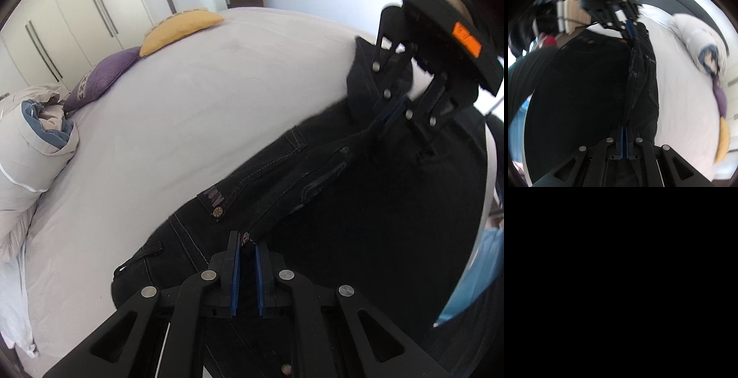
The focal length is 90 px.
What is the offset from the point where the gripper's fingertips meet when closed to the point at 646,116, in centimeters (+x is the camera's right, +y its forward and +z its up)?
(4.6, 4.0, 0.4)

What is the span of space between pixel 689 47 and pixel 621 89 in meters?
0.67

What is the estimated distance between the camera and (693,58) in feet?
1.45

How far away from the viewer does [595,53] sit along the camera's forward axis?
0.21 m

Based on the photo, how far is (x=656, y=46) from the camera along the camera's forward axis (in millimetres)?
322

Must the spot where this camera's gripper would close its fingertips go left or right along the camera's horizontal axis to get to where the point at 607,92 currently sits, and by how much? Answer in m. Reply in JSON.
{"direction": "left", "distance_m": 0.035}

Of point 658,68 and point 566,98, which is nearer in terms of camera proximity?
point 566,98

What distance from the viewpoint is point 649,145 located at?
0.07m

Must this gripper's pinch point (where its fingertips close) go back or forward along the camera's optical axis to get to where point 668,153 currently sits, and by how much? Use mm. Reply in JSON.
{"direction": "back", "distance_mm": 71}

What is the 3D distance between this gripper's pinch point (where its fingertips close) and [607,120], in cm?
5.0

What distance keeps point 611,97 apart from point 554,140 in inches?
6.34

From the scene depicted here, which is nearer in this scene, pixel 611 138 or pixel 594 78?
pixel 611 138

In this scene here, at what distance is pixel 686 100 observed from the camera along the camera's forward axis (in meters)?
0.28

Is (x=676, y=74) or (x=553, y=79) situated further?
(x=676, y=74)

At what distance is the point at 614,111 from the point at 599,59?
135 mm

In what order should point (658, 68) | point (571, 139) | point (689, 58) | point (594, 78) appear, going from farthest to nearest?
point (689, 58), point (658, 68), point (594, 78), point (571, 139)

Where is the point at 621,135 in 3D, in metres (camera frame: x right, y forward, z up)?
(-0.002, 0.090, -0.039)

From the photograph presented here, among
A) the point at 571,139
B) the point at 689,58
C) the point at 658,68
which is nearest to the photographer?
the point at 571,139

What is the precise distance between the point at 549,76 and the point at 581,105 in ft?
0.40

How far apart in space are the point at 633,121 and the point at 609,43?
0.23 m

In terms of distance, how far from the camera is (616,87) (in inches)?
7.66

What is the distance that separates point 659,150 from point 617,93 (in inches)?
5.66

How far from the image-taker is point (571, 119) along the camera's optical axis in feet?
0.51

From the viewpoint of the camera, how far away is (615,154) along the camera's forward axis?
0.07 meters

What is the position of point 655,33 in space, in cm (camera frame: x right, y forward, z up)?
(18.0, 37.5, 36.8)

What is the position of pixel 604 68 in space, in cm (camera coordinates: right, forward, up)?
(-4.5, 20.3, 7.5)

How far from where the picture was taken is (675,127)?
0.23 metres
